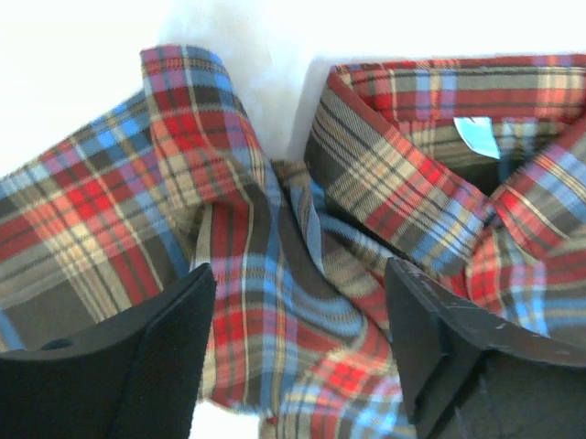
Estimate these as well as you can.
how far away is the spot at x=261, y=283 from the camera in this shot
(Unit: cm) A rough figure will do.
20 centimetres

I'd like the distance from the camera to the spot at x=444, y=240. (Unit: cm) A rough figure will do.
20 centimetres

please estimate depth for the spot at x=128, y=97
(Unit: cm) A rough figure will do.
20 centimetres

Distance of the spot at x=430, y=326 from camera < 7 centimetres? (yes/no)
no

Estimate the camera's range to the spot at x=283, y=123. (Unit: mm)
212 millimetres

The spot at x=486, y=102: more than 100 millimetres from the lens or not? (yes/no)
yes

